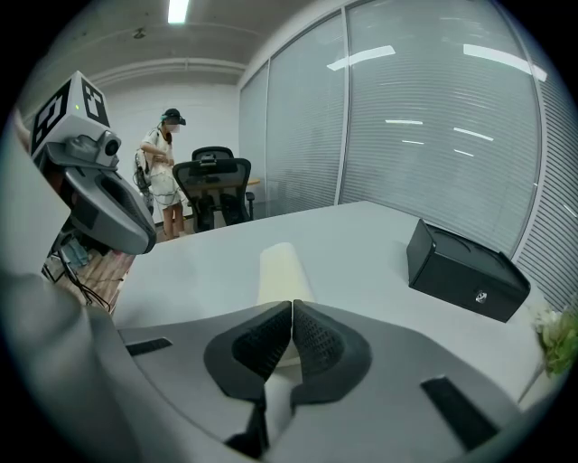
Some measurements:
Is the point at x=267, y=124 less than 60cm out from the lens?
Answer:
no
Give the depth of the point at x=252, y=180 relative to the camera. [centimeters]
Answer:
Roughly 155.8cm from the viewpoint.
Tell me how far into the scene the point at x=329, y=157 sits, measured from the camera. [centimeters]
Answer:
About 96.2cm.
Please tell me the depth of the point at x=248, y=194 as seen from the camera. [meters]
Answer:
The point at x=248, y=194 sits about 1.382m away.
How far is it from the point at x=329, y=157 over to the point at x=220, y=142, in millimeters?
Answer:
They're about 2215mm apart.
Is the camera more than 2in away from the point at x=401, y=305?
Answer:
yes
